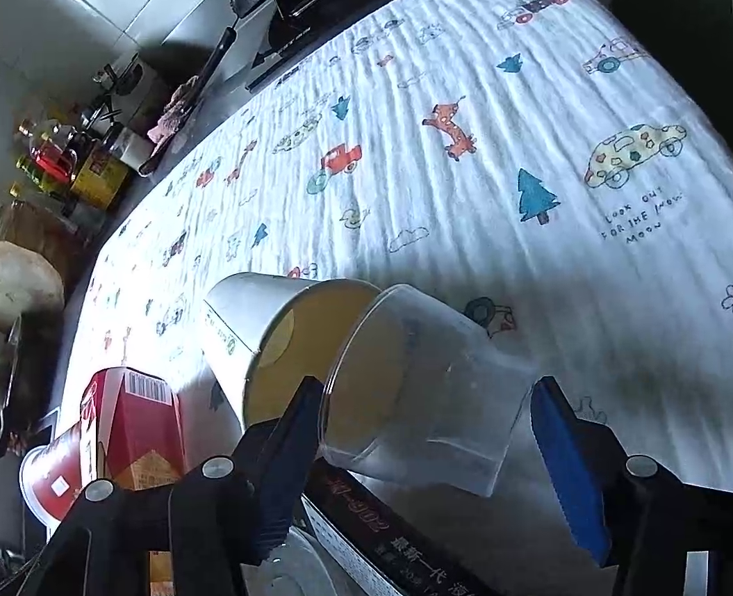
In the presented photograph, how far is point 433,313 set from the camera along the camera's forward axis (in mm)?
125

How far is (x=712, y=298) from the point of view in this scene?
0.345 ft

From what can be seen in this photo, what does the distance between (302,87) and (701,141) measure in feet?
1.084

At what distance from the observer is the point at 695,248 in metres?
0.114

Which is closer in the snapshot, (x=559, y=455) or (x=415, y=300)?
(x=559, y=455)

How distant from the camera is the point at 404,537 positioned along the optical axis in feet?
0.349

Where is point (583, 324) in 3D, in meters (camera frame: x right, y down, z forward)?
(0.074, 0.010, 0.133)

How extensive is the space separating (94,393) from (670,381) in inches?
11.50

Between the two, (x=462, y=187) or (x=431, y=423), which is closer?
(x=431, y=423)

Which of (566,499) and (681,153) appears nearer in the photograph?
(566,499)

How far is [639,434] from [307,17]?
0.629 meters

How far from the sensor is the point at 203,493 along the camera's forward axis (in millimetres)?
71

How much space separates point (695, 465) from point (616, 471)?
0.173 ft

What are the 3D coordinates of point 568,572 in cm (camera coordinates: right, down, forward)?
(6.0, 8.8, 10.3)

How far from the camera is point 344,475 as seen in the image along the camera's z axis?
0.415 ft

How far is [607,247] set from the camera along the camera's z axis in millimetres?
137

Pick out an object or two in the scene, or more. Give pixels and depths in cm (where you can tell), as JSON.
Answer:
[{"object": "clear cup", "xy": [433, 396]}, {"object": "white paper cup", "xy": [260, 327], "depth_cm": 13.4}]

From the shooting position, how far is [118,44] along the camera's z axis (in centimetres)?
81.0
